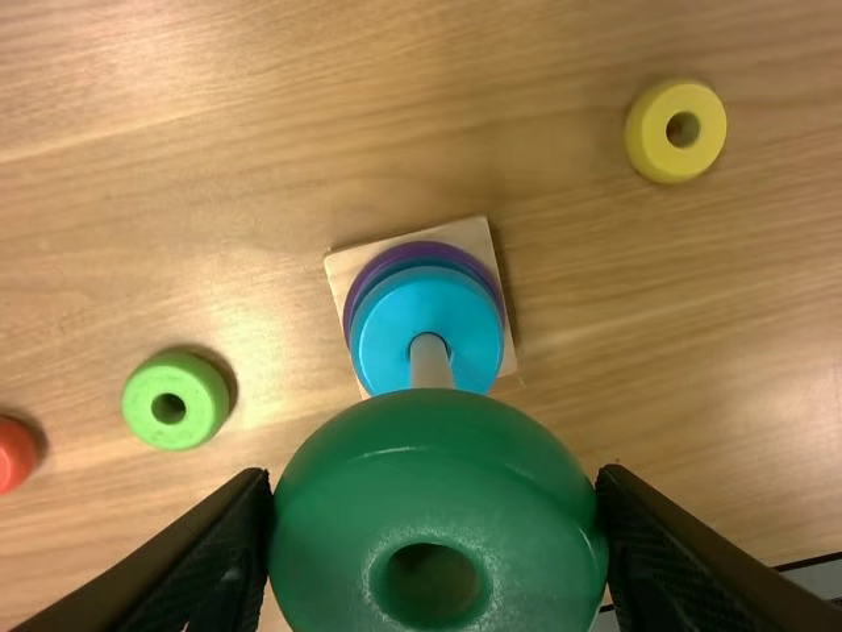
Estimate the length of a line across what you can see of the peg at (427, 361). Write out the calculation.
Real size ≈ 1.3 cm
Opposite edges: (411, 362), (448, 360)
Size in the image = √((448 − 411)² + (362 − 360)²) = 37 px
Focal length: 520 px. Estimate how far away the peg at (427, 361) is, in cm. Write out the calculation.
Distance from the camera = focal length × real size / size in the image = 520 × 1.3 / 37 = 18.3 cm
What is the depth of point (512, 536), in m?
0.076
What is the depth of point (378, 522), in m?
0.077
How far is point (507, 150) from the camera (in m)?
0.265
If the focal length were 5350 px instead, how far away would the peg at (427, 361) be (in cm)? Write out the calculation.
Distance from the camera = focal length × real size / size in the image = 5350 × 1.3 / 37 = 188.0 cm
